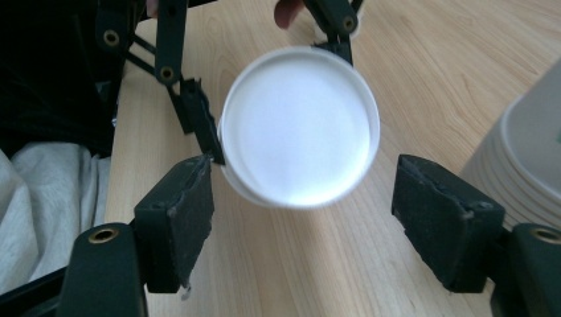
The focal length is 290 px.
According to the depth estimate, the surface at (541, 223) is 120 mm from the camera.
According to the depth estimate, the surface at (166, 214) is 66 mm from the camera.
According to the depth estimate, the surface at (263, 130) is 132 mm from the camera.
